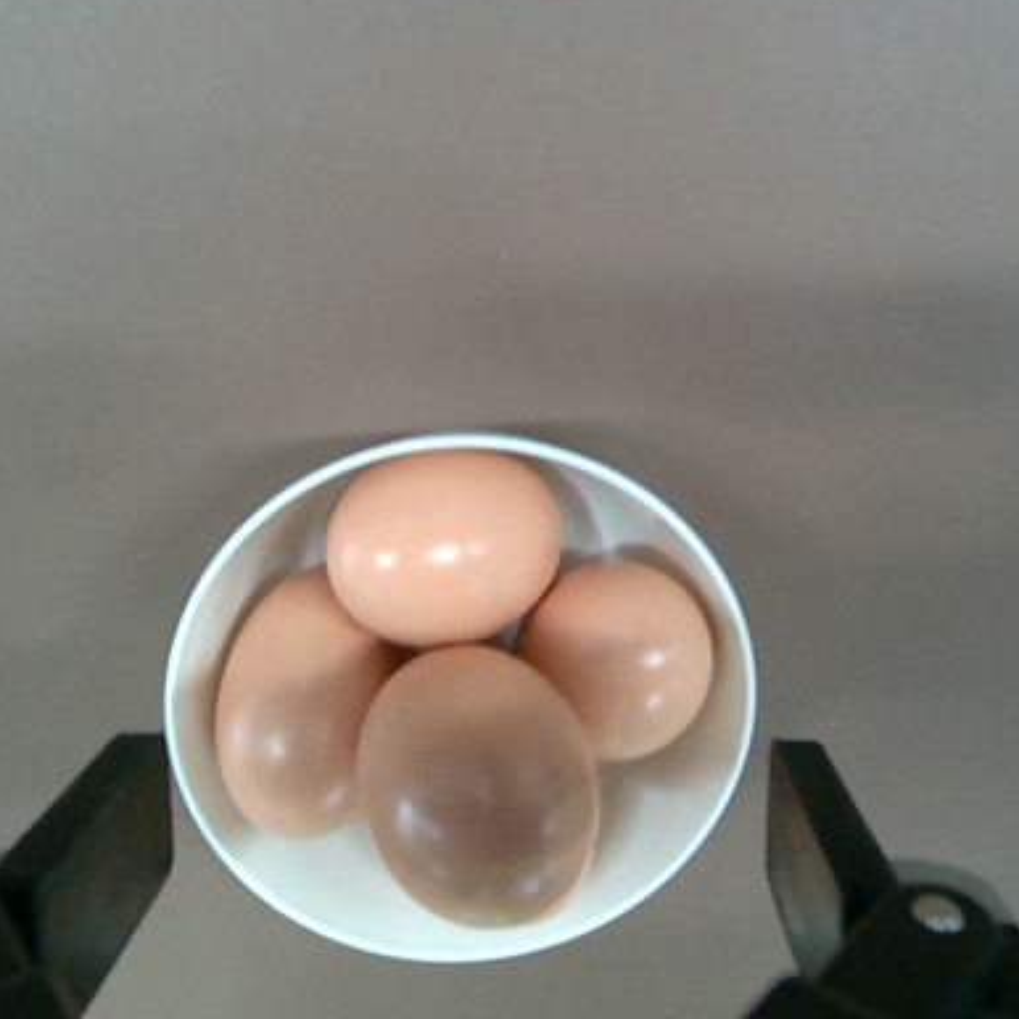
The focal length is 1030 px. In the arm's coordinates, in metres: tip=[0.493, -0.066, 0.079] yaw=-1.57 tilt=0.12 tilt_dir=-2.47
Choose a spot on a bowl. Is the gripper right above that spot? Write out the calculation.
Bowl: pixel (685, 835)
Going straight down, the gripper lands at: (473, 666)
Gap right in the picture ~ 0.044 m
Gap up in the picture ~ -0.047 m
Picture right, in the arm's axes = (cos(yaw), sin(yaw)) = (cos(-1.57), sin(-1.57)) = (0.001, -1.000)
Picture up, in the arm's axes = (-sin(yaw), cos(yaw)) = (1.000, 0.001)
Move = gap right * picture right + gap up * picture up = 0.044 * (0.001, -1.000) + (-0.047) * (1.000, 0.001) = (-0.047, -0.044) m
New position = tip + move = (0.493, -0.066) + (-0.047, -0.044) = (0.446, -0.110) m
Length of the move = sqrt((-0.047)**2 + (-0.044)**2) = 0.064 m
Lined up (within 0.02 m)? 0.064 >= 0.02, so no
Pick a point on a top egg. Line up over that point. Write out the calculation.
Top egg: pixel (444, 547)
Going straight down, the gripper lands at: (473, 666)
Gap right in the picture ~ -0.005 m
Gap up in the picture ~ 0.020 m
Picture right, in the arm's axes = (cos(yaw), sin(yaw)) = (cos(-1.57), sin(-1.57)) = (0.001, -1.000)
Picture up, in the arm's axes = (-sin(yaw), cos(yaw)) = (1.000, 0.001)
Move = gap right * picture right + gap up * picture up = -0.005 * (0.001, -1.000) + 0.020 * (1.000, 0.001) = (0.020, 0.005) m
New position = tip + move = (0.493, -0.066) + (0.020, 0.005) = (0.513, -0.061) m
Length of the move = sqrt(0.020**2 + 0.005**2) = 0.021 m
Lined up already (within 0.02 m)? 0.021 >= 0.02, so no
